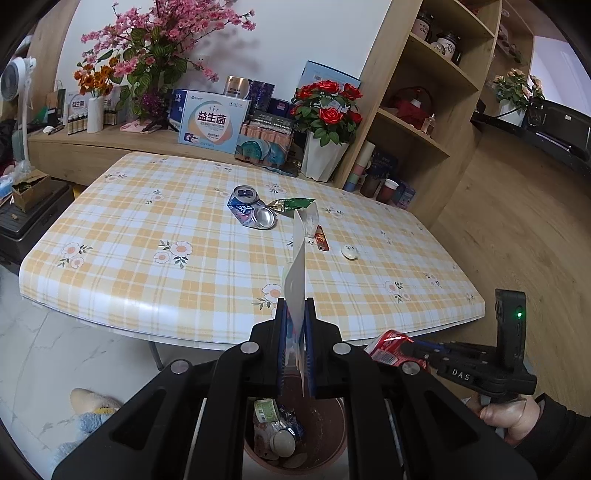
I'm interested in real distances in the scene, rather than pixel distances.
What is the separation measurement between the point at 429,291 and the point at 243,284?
0.46 metres

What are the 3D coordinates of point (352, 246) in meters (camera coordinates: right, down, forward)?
(0.132, 0.002, 0.501)

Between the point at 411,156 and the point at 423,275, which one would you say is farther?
the point at 411,156

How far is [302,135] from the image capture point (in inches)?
38.05

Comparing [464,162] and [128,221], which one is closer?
[128,221]

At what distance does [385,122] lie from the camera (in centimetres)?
99.5

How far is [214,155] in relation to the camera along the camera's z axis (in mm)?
814

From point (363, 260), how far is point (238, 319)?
327mm

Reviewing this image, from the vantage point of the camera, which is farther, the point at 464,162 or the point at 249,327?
the point at 464,162

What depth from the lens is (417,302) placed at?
44.5 centimetres

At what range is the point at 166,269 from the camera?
305 mm

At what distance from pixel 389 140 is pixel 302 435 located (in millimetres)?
1343

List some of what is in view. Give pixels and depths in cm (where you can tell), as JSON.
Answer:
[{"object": "open bin", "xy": [334, 436], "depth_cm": 39.9}, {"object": "desk", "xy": [147, 266], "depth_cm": 29.3}, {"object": "white card", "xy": [297, 273]}, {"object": "small red packet", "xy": [321, 237], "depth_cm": 51.2}, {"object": "clear packet", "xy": [310, 217]}, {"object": "green wrapper", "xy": [294, 202], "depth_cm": 51.5}]

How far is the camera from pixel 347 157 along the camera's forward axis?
33.25 inches

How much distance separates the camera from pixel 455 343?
0.23 m

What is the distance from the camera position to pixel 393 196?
3.505 ft

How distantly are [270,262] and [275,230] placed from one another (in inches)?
4.07

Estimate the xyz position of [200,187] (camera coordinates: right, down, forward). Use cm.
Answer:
(-23.2, -14.3, 51.9)
